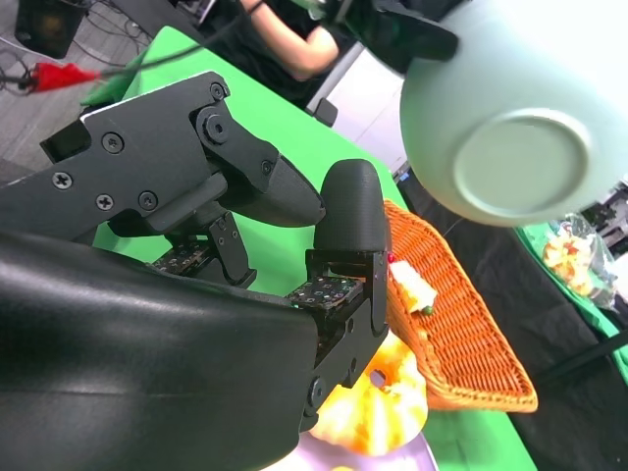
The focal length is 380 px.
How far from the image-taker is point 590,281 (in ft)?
2.963

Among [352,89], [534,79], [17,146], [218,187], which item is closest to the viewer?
[218,187]

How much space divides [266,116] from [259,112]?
0.56 inches

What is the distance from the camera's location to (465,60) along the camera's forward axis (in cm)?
26.4

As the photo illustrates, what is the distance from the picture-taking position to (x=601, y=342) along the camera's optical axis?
0.715 metres

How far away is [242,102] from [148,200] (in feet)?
2.148

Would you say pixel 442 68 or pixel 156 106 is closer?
pixel 156 106

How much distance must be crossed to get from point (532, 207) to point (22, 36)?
2028mm

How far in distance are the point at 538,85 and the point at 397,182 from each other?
1.107 metres

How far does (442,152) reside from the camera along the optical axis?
29.0 cm

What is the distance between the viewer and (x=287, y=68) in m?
1.056

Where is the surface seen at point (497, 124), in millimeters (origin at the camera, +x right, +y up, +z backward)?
(121, 75, -258)

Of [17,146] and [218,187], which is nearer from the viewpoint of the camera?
[218,187]

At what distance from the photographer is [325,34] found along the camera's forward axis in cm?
101.6

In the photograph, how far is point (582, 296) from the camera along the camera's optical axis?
889mm

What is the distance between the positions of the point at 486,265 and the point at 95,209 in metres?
1.037

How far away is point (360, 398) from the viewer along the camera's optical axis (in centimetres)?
27.4

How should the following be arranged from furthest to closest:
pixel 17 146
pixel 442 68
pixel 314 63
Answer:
pixel 17 146 → pixel 314 63 → pixel 442 68

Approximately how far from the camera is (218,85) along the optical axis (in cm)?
8.7

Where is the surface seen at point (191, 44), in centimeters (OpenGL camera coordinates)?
(-24.4, 36.3, -72.2)

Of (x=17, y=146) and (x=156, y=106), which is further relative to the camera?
(x=17, y=146)

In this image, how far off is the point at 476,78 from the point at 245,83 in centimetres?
59.5

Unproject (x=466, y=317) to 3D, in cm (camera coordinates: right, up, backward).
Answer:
(18.7, -10.6, -48.6)
